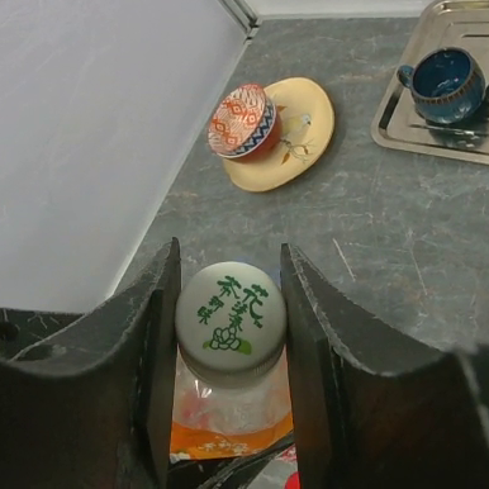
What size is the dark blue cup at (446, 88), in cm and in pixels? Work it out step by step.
Real span ≈ 9.1 cm
Edge pixels: (429, 54), (461, 119)
Span in pixels = √((461 - 429)² + (119 - 54)²) = 72 px
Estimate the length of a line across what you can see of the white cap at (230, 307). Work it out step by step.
Real span ≈ 3.1 cm
Edge pixels: (230, 262), (230, 385)
Span in pixels = 385 - 262 = 123 px
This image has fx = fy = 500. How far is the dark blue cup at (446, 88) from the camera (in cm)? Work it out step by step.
Distance = focal length · real span / span in pixels = 500 · 9.1 / 72 = 63.2 cm
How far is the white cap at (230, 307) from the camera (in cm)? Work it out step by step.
Distance = focal length · real span / span in pixels = 500 · 3.1 / 123 = 12.6 cm
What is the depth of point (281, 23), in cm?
92.9
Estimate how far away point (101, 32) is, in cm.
81.2
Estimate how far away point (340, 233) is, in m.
0.653
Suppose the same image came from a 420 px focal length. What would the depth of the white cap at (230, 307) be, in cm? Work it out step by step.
Distance = focal length · real span / span in pixels = 420 · 3.1 / 123 = 10.6 cm
